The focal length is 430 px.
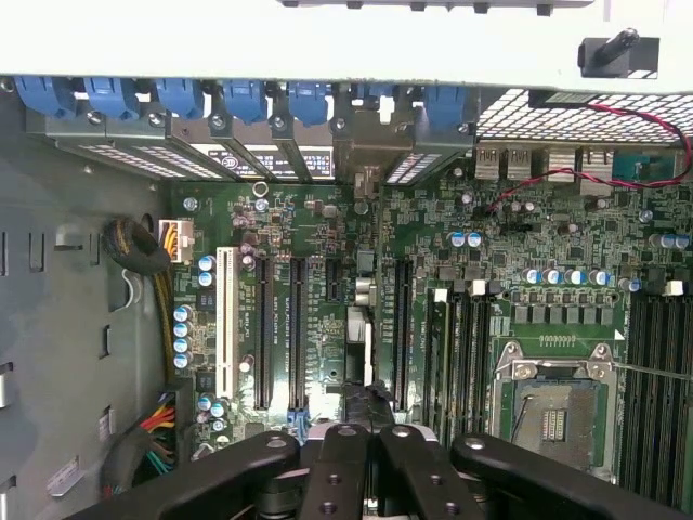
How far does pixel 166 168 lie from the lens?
205 mm

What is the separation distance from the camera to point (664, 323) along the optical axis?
253 mm

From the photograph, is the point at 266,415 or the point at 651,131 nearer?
the point at 651,131

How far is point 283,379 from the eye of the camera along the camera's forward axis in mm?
255

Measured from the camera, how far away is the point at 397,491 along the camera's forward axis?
0.089 meters

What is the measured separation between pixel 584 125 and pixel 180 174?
7.72 inches

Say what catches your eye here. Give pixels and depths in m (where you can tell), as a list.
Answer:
- gpu [362, 332]
- CPU socket [557, 401]: 0.256 m
- blue slot clips [309, 103]: 0.129 m

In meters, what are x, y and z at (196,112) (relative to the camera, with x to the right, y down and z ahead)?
(-0.047, -0.048, 0.134)

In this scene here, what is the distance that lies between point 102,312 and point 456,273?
7.34 inches

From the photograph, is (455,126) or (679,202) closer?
(455,126)

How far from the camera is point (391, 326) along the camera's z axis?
25.3 centimetres

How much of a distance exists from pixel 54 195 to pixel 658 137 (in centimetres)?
26.4

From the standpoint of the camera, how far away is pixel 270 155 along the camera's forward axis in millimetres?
174

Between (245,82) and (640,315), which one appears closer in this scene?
(245,82)

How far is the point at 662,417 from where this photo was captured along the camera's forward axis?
0.847 feet

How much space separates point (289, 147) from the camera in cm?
15.8

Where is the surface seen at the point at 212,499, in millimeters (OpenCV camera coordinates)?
(-26, 47, 84)

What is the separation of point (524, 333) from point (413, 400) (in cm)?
7.8
